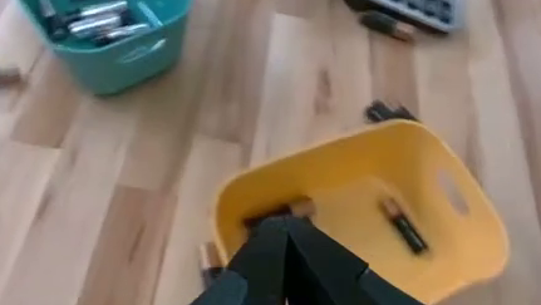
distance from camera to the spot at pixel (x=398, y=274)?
269 mm

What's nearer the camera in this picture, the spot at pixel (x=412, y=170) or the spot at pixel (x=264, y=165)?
The spot at pixel (x=264, y=165)

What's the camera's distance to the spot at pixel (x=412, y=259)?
275 mm

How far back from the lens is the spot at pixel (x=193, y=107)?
310 mm

